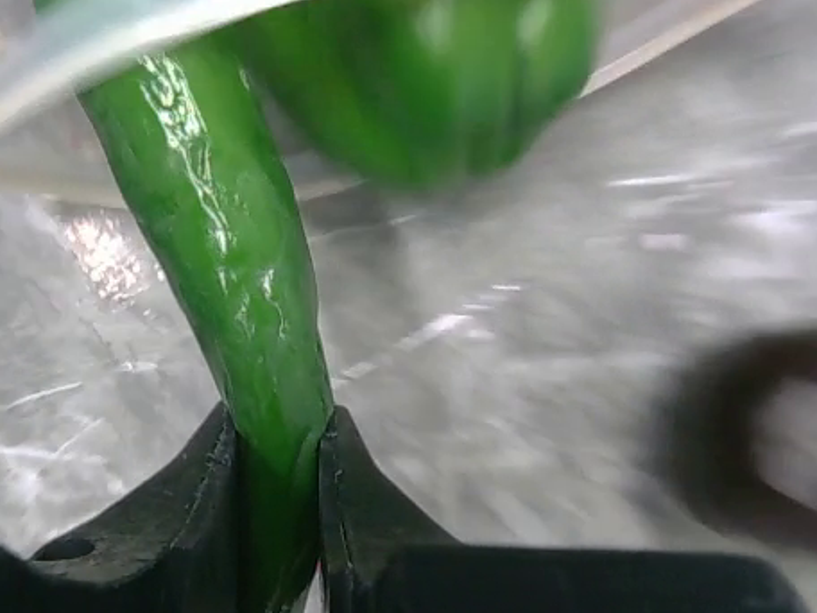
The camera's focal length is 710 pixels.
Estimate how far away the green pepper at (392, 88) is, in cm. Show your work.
True size: about 6.3 cm
Edges: (283, 107), (593, 54)
Size in pixels = sqrt((593 - 283)^2 + (107 - 54)^2) = 314 px
Distance from the camera = focal length * true size / size in pixels = 710 * 6.3 / 314 = 14.2 cm
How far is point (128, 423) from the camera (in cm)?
21.5
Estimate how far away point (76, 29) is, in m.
0.104
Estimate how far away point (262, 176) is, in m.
0.111
